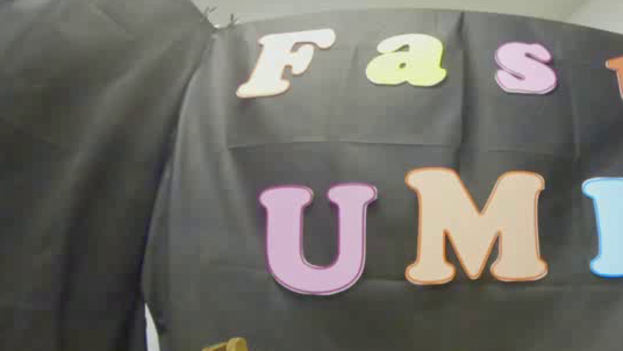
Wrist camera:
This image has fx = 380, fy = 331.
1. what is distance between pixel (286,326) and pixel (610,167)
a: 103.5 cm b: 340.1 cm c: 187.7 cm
a
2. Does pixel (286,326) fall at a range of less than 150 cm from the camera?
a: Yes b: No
a
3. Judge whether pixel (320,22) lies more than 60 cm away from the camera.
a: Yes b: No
a
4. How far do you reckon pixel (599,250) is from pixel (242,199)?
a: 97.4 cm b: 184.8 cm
a
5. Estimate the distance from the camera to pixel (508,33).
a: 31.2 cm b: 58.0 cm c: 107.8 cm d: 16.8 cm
c
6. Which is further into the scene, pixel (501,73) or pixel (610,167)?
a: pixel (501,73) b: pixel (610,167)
a
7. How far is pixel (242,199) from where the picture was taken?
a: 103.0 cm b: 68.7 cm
a
